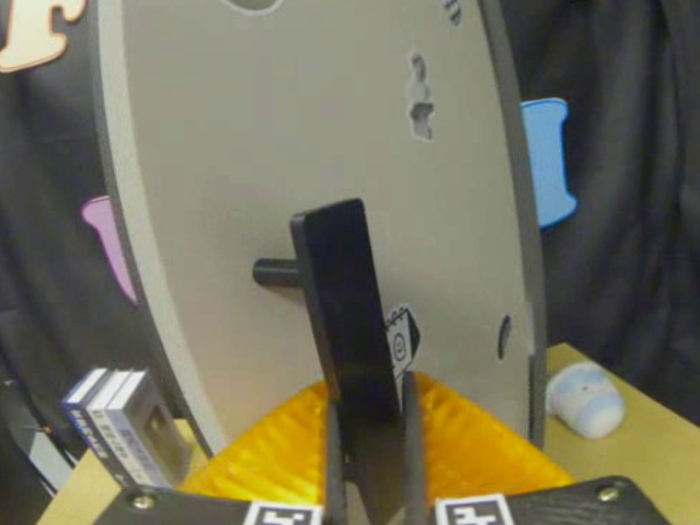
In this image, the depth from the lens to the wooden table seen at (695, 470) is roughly 0.494 m.
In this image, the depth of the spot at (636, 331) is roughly 1.058 m.
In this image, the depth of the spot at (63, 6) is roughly 0.671 m.
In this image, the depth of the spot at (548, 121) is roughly 0.874 m.
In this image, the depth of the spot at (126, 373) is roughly 0.749 m.
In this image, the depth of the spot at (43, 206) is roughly 0.800 m.
